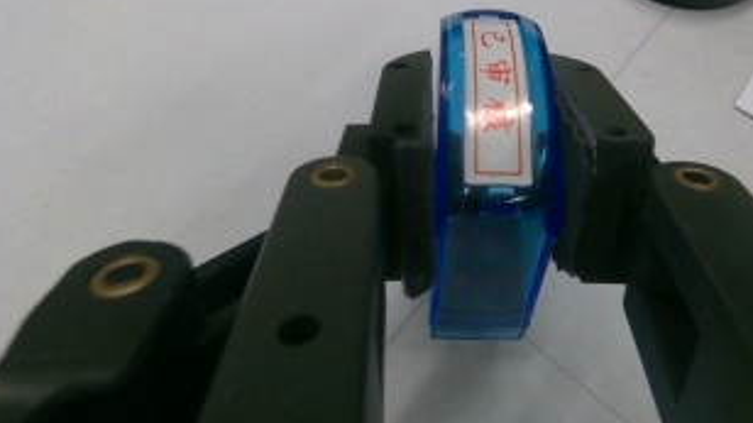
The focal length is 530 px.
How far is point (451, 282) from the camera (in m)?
0.105
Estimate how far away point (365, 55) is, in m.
0.174
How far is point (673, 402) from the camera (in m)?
0.071
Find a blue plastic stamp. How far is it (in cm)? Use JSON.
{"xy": [497, 145], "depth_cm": 9.6}
